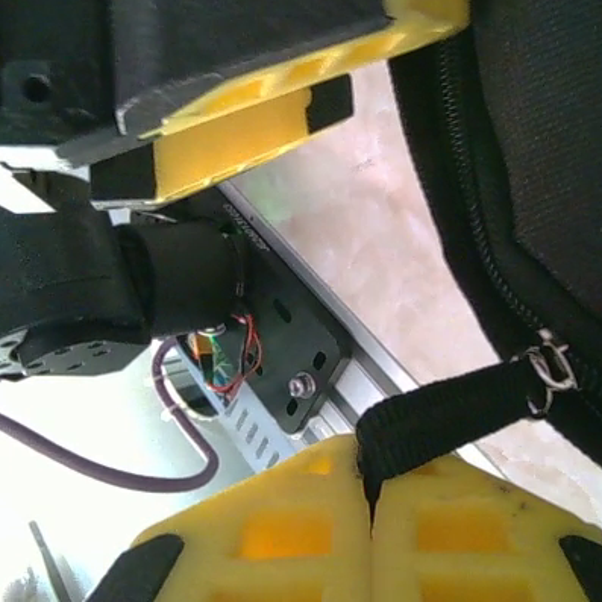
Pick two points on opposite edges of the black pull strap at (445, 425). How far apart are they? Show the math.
Physical size ≈ 1.0 cm
Edge pixels: (424, 387), (458, 448)
Size in pixels = sqrt((458 - 424)^2 + (448 - 387)^2) = 70 px
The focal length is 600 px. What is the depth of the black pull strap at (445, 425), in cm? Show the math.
Depth = focal length * physical size / size in pixels = 600 * 1.0 / 70 = 8.6 cm
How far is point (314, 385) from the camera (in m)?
0.303
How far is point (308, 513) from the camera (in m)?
0.070
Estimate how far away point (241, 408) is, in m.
0.353
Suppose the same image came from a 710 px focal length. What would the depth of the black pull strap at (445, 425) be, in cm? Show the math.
Depth = focal length * physical size / size in pixels = 710 * 1.0 / 70 = 10.1 cm
